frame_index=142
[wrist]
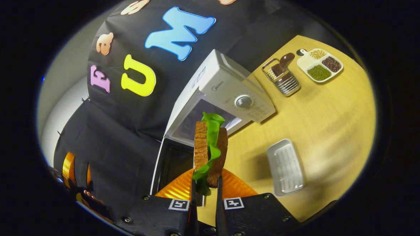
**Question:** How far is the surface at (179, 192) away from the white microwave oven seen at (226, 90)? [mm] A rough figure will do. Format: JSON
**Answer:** {"result_mm": 242}

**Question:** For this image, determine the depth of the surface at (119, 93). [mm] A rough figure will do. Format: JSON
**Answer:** {"result_mm": 674}

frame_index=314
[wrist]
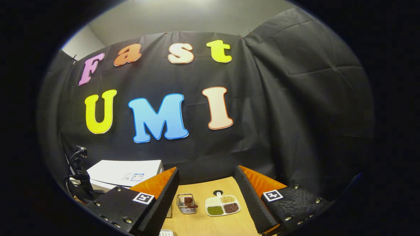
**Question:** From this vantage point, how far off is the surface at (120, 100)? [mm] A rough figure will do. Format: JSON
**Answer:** {"result_mm": 528}

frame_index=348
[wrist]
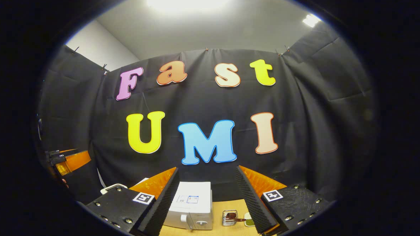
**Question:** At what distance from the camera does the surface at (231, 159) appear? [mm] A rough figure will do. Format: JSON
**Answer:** {"result_mm": 660}

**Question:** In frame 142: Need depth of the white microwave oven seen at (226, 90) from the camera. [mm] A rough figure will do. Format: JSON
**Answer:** {"result_mm": 258}

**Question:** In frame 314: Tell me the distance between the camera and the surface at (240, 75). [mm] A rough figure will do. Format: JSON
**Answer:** {"result_mm": 761}

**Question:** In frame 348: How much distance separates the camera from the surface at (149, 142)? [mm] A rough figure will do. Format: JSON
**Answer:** {"result_mm": 627}

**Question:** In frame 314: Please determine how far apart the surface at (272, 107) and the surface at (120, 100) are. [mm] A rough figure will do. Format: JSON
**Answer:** {"result_mm": 978}

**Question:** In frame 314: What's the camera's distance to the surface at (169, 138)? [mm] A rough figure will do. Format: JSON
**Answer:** {"result_mm": 635}

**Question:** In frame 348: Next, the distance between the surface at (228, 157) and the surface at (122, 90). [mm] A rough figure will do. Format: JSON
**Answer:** {"result_mm": 944}

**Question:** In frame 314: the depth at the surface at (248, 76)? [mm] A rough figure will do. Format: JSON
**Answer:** {"result_mm": 758}

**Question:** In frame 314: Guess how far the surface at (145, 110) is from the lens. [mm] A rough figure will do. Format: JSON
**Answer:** {"result_mm": 595}

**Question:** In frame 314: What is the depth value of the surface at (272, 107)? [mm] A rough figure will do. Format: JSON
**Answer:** {"result_mm": 670}

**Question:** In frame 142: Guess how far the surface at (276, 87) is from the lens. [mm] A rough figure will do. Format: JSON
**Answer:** {"result_mm": 300}

